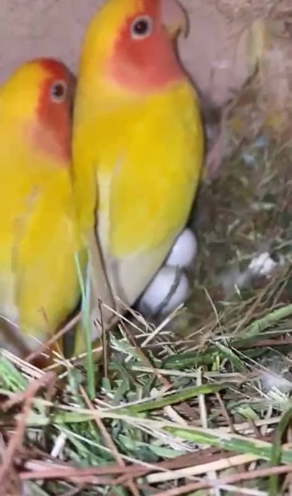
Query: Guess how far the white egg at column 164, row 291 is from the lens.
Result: about 43.6 cm
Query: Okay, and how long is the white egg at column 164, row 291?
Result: about 2.1 cm
